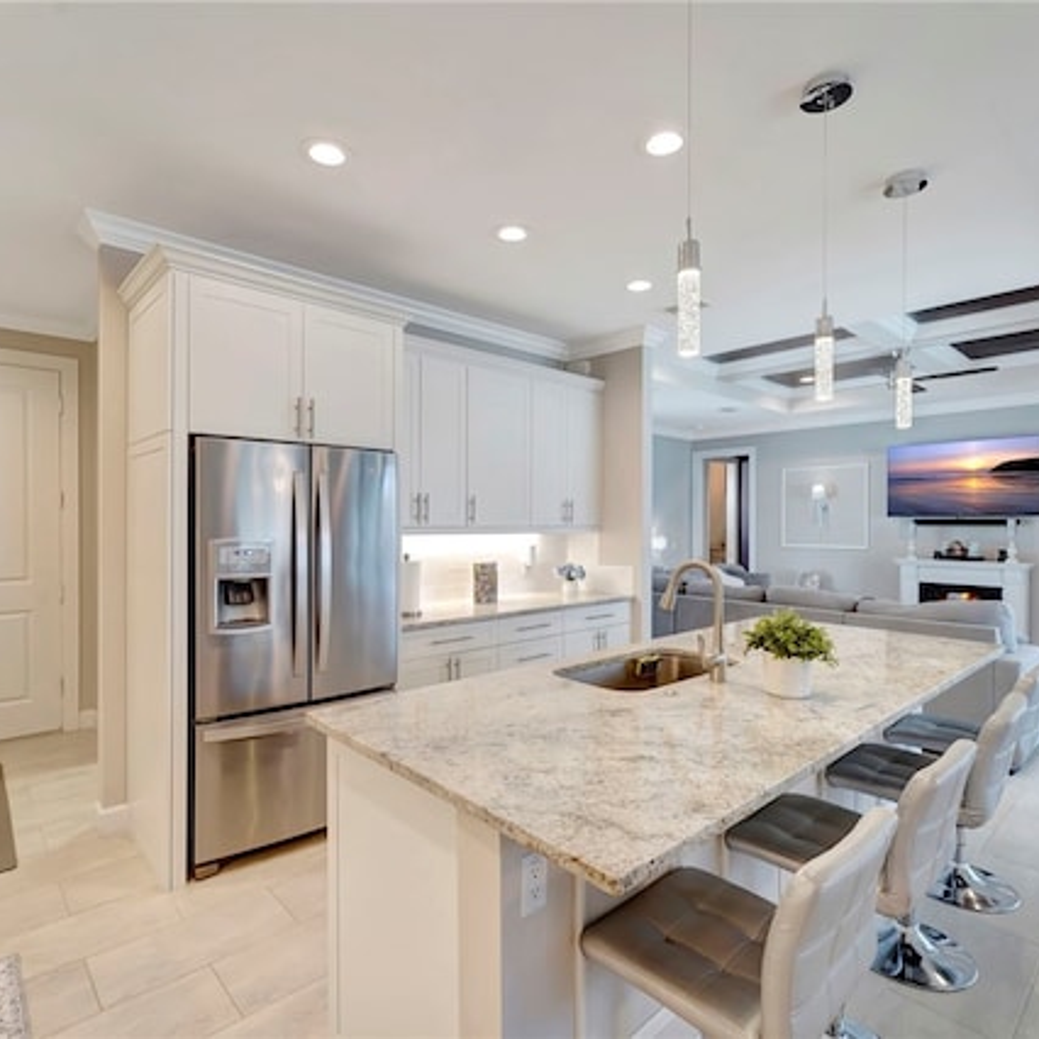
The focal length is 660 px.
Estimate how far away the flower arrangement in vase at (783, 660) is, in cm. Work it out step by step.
Opposite edges: (746, 654), (835, 654)
Physical span ≈ 27.5 cm
Apparent span = 835 - 746 = 89 px
Depth = focal length * physical span / apparent span = 660 * 27.5 / 89 = 203.9 cm
